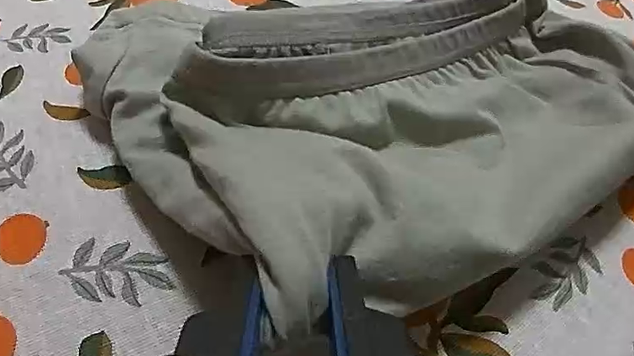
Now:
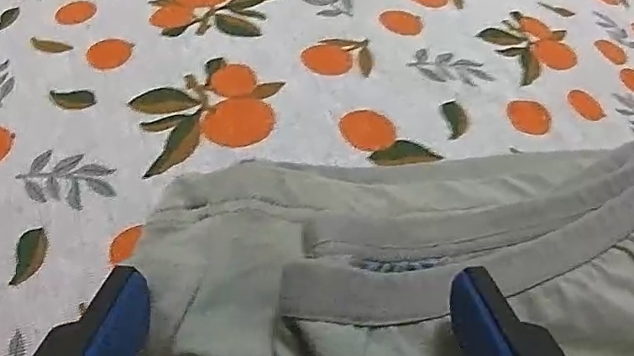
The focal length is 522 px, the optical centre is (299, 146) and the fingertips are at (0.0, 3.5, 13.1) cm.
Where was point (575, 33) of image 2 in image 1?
out of view
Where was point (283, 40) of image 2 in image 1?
out of view
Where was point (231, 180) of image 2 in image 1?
[146, 8]
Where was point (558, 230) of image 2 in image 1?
[400, 42]
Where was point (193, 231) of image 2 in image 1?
[118, 36]
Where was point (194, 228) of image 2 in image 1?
[119, 35]
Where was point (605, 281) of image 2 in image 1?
[448, 83]
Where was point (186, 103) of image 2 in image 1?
out of view
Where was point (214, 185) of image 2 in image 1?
[135, 13]
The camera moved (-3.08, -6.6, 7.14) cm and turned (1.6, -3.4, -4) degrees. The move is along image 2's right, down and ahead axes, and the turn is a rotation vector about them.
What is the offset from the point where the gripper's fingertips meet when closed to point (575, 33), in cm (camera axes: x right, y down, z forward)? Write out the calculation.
In image 1: out of view, so can't triangulate
Depth ≈ 25.1 cm
Right of the camera ≈ 15.1 cm
Down from the camera ≈ -6.2 cm
From the fingertips = (right, down, depth) - fingertips = (15.1, -6.2, 25.1) - (0.0, 3.5, 13.1) = (15.1, -9.7, 12.0) cm
Between the fingers? no
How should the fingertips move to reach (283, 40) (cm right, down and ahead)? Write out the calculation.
In image 1: out of view, so can't triangulate
Depth ≈ 22.2 cm
Right of the camera = (x - centre x) * depth / focal length = (283 - 299) * 22.2 / 522 = -0.7 cm
Down from the camera = (y - centre y) * depth / focal length = (40 - 146) * 22.2 / 522 = -4.5 cm
From the fingertips = (right, down, depth) - fingertips = (-0.7, -4.5, 22.2) - (0.0, 3.5, 13.1) = (-0.7, -8.0, 9.1) cm
Between the fingers? no
